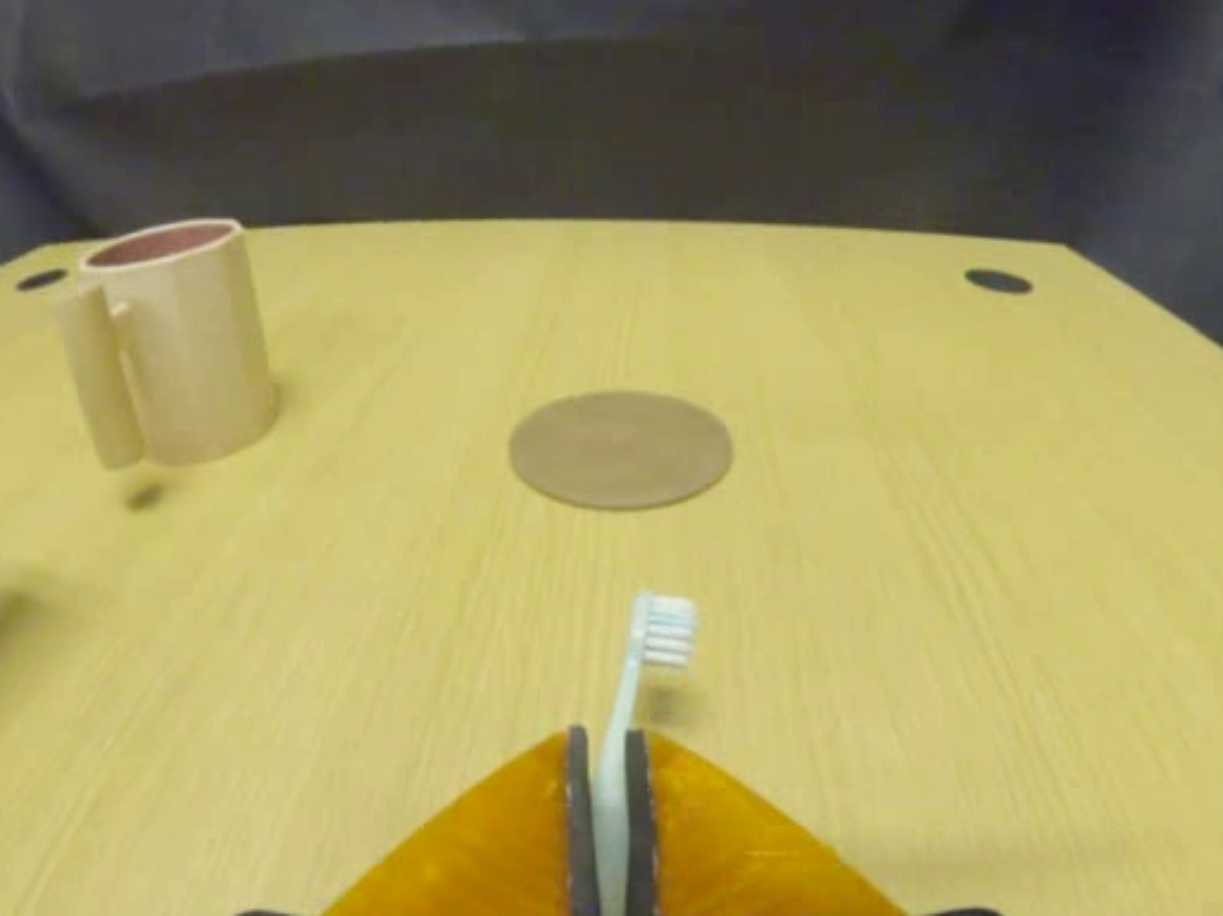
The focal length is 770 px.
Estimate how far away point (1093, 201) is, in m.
0.644
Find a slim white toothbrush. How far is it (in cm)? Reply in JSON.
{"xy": [655, 641], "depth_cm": 18.4}
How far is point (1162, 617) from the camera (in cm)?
22.8
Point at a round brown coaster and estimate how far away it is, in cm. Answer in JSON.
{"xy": [622, 450], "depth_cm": 33.9}
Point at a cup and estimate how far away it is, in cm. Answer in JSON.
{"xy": [182, 339], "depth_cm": 29.9}
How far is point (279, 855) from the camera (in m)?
0.150
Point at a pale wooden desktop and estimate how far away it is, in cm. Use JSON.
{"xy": [1114, 555], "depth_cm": 26.6}
